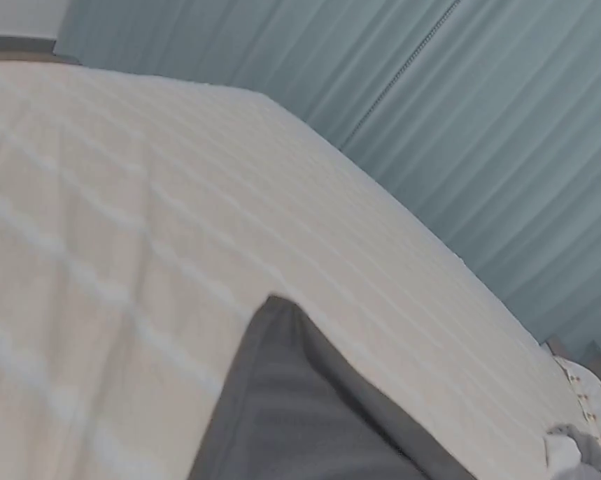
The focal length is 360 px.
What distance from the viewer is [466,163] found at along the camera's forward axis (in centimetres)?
144.1

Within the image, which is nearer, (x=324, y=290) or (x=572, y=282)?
(x=324, y=290)

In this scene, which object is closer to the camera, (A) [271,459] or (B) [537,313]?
(A) [271,459]

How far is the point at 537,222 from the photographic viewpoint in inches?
56.18

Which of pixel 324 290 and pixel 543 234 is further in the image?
pixel 543 234

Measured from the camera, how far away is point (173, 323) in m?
0.225

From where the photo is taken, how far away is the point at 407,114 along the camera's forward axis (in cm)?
144.6

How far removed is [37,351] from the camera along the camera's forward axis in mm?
149

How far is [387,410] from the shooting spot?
0.888ft

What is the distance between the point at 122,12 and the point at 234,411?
6.719 feet

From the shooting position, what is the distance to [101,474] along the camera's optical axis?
0.407 feet

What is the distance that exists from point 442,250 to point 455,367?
691 millimetres

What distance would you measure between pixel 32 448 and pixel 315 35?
1621 millimetres

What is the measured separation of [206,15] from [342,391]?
5.681 ft

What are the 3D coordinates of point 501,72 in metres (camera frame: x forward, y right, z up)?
(1.305, 0.768, 0.659)

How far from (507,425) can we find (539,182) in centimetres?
122.8

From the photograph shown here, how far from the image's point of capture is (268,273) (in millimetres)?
348

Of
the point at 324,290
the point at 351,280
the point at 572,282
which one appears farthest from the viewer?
the point at 572,282

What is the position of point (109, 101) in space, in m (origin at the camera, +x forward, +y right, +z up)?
(0.454, -0.251, 0.201)

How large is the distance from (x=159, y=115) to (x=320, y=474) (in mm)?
511

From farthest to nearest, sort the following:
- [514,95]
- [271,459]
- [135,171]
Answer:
[514,95]
[135,171]
[271,459]

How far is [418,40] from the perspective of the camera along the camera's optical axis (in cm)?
135.2

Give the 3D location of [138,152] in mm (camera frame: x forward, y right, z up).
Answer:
(380, -174, 103)
